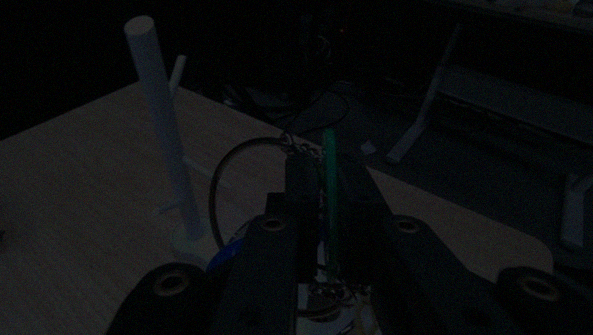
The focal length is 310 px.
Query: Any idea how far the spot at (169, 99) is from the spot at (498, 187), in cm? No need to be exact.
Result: 147 cm
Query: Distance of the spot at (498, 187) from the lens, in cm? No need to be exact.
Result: 133 cm
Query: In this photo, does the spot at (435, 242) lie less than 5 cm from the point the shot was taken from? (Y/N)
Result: N
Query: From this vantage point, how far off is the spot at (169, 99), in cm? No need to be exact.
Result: 25 cm
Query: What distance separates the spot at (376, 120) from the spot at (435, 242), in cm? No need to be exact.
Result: 168 cm
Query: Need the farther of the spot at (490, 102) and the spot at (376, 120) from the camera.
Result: The spot at (376, 120)
